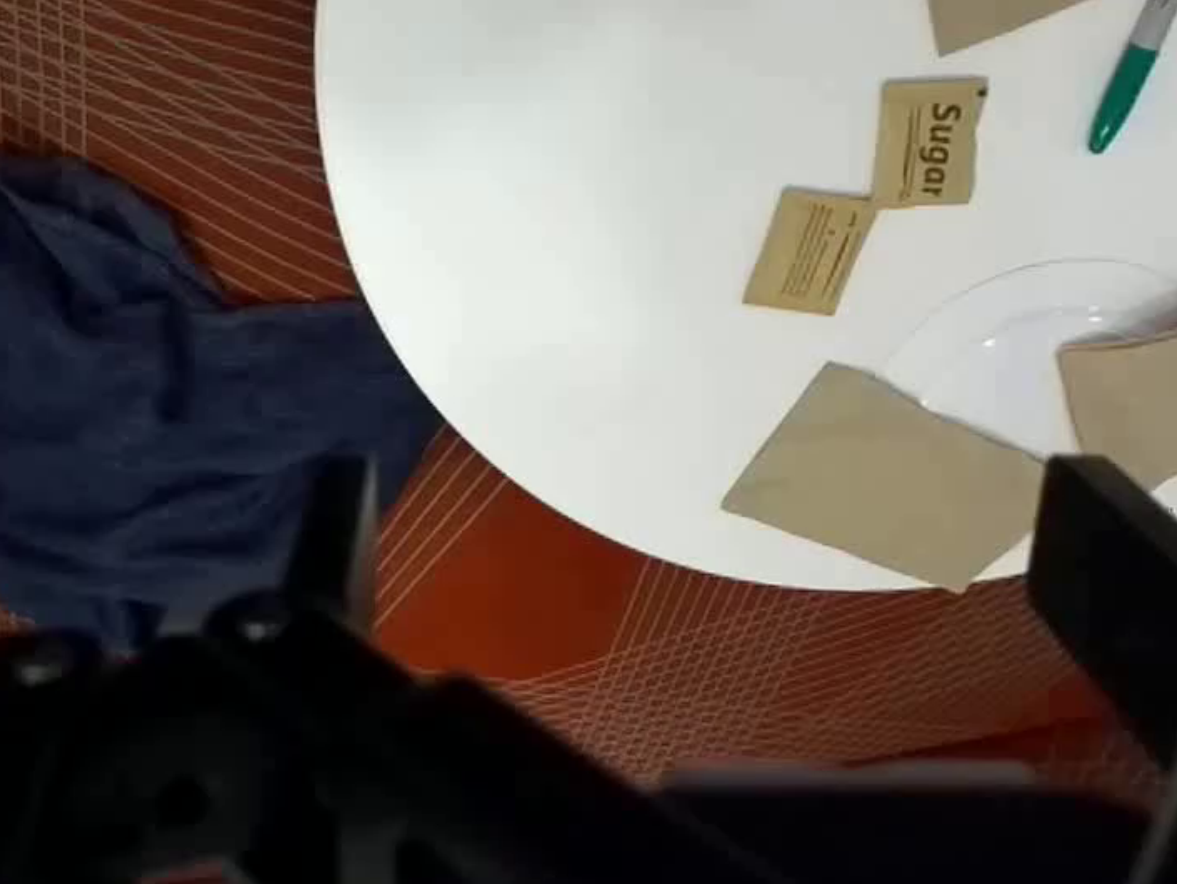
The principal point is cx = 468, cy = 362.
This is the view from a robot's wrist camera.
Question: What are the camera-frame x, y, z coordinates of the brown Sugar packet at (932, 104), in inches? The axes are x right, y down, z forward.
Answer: (8.1, -4.5, 21.4)

